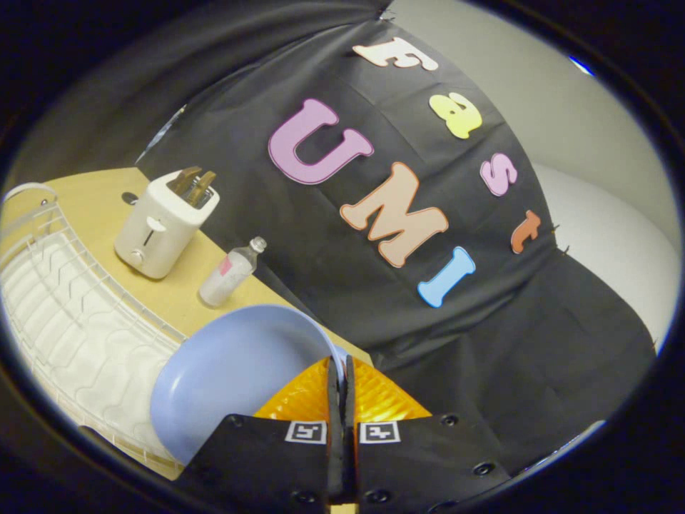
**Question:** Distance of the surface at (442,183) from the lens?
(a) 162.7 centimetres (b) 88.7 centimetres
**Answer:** b

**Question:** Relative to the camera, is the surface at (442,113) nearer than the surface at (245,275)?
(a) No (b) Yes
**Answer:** a

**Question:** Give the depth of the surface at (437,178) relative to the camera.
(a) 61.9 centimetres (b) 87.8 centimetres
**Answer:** b

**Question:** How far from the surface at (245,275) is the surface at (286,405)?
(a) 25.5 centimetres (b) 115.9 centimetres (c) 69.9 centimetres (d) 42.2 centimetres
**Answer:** d

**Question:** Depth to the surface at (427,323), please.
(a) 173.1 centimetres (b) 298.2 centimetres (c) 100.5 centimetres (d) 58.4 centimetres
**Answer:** c

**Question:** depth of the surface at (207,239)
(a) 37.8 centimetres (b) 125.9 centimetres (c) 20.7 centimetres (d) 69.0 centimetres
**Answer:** d

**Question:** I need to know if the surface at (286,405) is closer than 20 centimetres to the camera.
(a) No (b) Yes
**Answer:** b

